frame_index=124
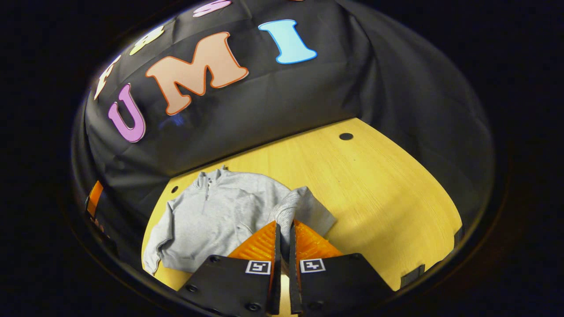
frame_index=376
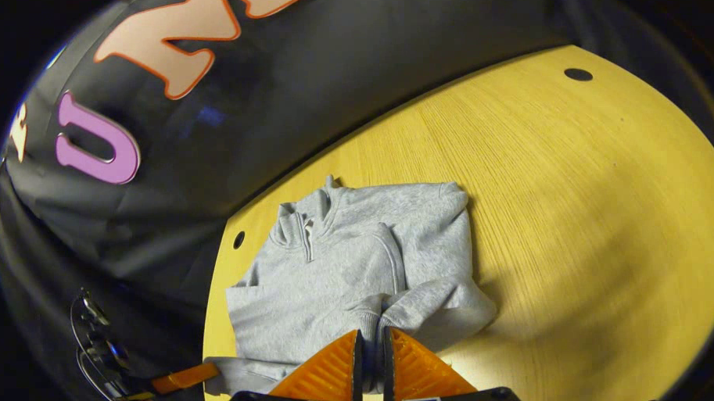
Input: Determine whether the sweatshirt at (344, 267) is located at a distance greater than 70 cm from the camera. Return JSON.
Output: {"answer": false}
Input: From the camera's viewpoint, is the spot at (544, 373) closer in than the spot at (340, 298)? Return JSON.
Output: {"answer": true}
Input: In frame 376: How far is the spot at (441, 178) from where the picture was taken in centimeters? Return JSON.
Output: {"answer_cm": 32.8}
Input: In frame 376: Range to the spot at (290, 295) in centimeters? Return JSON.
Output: {"answer_cm": 34.0}
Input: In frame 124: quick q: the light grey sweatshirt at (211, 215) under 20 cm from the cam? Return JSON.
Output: {"answer": false}
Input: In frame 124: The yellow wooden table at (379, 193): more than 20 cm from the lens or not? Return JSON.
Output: {"answer": true}
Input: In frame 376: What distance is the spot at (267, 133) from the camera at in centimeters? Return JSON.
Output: {"answer_cm": 46.2}
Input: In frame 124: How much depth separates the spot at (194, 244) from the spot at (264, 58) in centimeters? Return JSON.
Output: {"answer_cm": 10.9}
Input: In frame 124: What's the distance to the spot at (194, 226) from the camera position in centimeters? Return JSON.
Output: {"answer_cm": 32.6}
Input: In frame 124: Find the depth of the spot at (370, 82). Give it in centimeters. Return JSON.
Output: {"answer_cm": 47.5}
